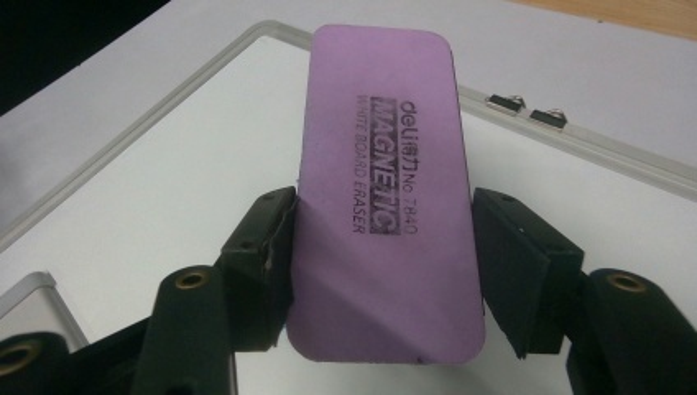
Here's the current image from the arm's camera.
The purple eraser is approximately 4.6 centimeters in width.
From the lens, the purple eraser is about 8.5 centimeters away.
